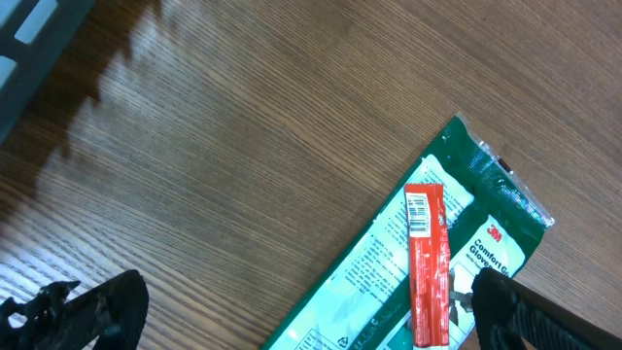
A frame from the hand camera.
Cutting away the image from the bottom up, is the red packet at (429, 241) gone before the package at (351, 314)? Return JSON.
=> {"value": "no"}
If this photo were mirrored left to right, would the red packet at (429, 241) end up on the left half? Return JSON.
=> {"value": "yes"}
